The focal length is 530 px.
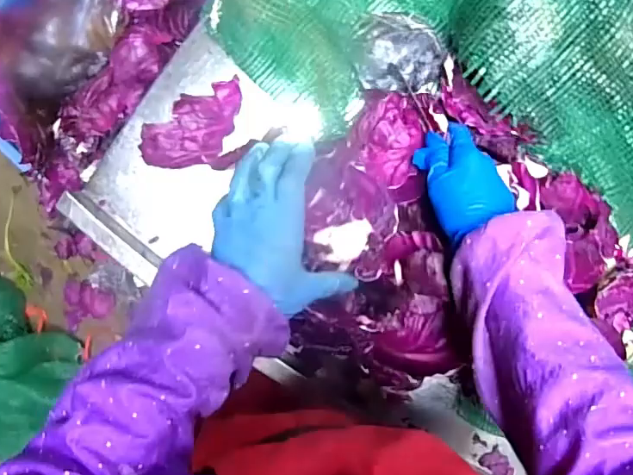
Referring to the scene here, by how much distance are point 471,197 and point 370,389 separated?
0.215 meters

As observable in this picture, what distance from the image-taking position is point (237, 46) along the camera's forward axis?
0.486 m

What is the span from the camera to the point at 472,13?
43.8 cm

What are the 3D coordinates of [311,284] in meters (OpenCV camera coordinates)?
(-0.004, 0.036, 0.402)

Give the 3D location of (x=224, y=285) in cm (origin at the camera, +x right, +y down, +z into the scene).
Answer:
(-6.2, 3.3, 35.7)

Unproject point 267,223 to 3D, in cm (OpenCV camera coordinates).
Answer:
(-3.6, -1.0, 38.7)

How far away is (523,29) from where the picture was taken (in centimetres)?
41.4

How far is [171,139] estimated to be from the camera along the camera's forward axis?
0.511 m

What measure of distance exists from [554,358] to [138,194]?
0.419 metres

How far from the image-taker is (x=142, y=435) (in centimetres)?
32.4

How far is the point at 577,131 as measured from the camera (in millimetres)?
442

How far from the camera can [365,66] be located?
497 millimetres

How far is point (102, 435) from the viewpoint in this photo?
1.027ft

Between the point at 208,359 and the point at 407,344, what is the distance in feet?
0.765

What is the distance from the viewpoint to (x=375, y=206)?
43.2 centimetres
